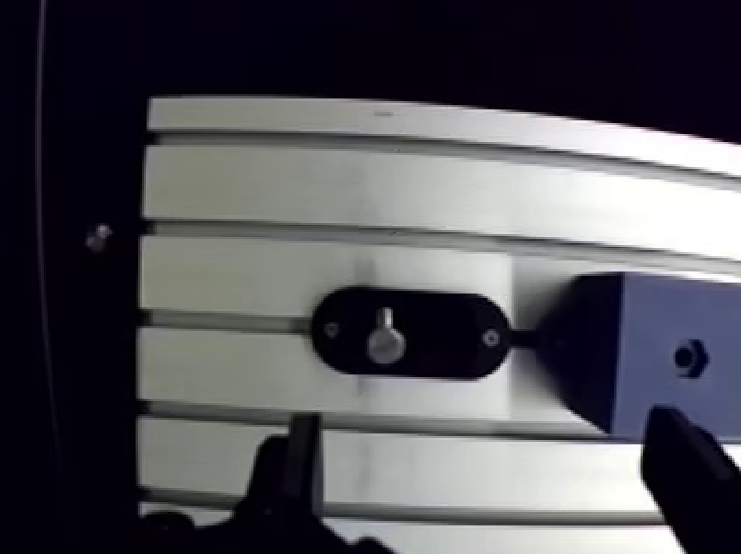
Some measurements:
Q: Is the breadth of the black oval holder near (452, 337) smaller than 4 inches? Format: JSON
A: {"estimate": true}
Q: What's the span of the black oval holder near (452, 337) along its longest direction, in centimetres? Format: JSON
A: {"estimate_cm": 10.8}
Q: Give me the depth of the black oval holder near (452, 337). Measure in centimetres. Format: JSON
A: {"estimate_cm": 36.1}
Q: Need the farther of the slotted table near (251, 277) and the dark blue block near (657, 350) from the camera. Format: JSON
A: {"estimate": "slotted table"}
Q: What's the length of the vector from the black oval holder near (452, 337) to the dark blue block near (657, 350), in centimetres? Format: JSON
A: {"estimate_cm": 10.6}
